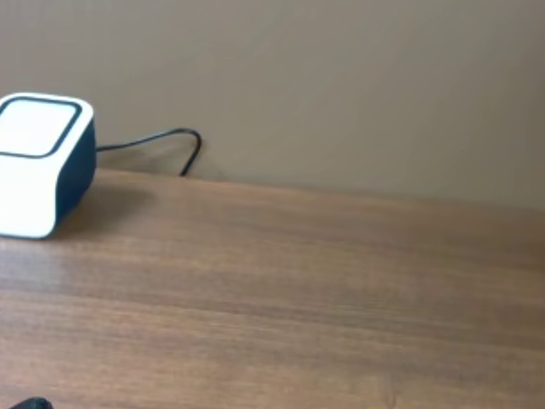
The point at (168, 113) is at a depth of 625 millimetres.
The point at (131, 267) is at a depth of 477 millimetres.
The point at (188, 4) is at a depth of 576 millimetres.
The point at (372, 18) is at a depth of 561 millimetres.
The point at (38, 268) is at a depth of 468 millimetres.
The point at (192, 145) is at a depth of 636 millimetres.
